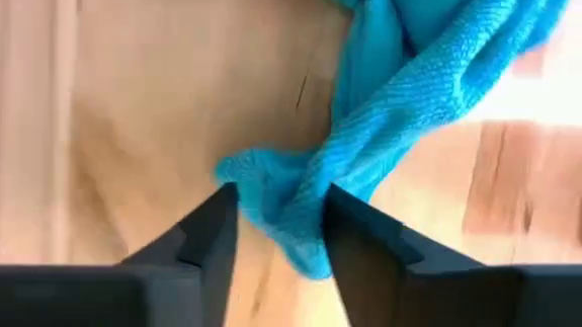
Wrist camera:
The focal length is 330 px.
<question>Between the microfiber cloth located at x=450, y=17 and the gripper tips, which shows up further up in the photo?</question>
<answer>the microfiber cloth located at x=450, y=17</answer>
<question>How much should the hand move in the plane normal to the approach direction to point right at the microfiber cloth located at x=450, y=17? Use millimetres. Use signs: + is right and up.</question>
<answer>(56, 57)</answer>
